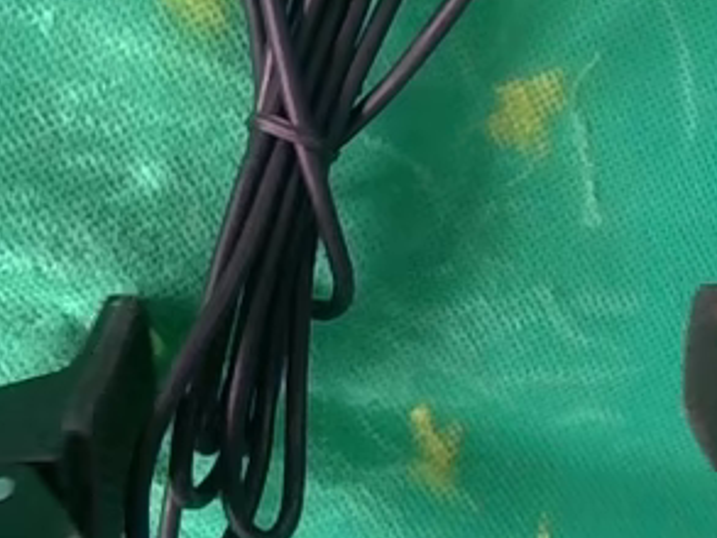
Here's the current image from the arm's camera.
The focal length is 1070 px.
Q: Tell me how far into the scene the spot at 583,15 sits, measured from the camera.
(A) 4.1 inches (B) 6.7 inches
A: (B) 6.7 inches
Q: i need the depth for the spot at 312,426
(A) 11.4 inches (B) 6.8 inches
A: (B) 6.8 inches
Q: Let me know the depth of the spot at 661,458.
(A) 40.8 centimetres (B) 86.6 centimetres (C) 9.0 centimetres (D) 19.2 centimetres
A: (D) 19.2 centimetres
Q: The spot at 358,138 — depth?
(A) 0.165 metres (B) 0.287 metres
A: (A) 0.165 metres
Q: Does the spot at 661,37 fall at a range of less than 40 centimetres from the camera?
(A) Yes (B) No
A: (A) Yes
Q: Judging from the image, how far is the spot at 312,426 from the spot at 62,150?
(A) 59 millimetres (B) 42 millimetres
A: (A) 59 millimetres
